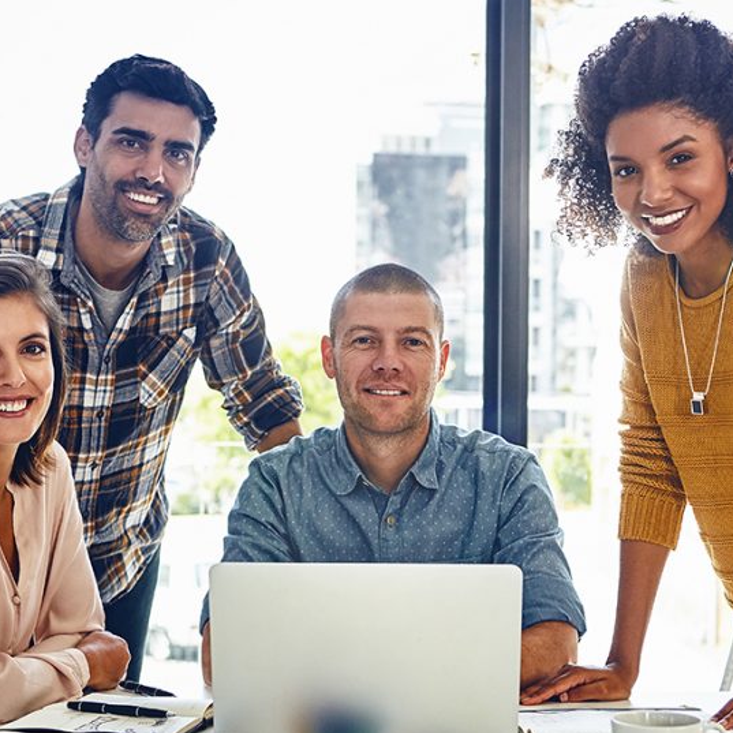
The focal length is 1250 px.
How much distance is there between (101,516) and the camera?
2.49 m

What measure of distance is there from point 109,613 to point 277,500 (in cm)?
72

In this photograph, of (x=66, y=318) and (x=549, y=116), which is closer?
(x=66, y=318)

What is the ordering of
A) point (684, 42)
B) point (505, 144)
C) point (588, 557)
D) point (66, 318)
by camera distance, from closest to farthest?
point (684, 42), point (66, 318), point (505, 144), point (588, 557)

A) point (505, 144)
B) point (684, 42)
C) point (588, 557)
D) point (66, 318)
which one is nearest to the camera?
point (684, 42)

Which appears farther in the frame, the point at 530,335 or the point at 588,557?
the point at 588,557

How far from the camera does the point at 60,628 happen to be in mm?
1895

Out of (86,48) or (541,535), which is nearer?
(541,535)

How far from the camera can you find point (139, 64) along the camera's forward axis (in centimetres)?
246

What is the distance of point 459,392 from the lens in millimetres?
2953

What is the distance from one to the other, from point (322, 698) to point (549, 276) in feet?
5.77

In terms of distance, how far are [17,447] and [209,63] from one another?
1436 millimetres

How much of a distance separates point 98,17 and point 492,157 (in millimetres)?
1063

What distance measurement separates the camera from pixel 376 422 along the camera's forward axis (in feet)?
6.75

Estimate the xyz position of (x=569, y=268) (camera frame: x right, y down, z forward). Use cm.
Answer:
(47, -23, 291)

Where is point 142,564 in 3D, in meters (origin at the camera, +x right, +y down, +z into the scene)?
(-0.46, 0.41, 2.58)

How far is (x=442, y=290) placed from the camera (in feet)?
9.69

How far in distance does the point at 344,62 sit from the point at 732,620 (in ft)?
5.68

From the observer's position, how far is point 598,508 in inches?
130

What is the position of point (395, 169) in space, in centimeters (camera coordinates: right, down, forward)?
(7, -48, 308)

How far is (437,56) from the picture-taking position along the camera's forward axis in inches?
118

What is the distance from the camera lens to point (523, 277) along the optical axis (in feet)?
9.30

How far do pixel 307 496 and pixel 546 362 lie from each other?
104 centimetres
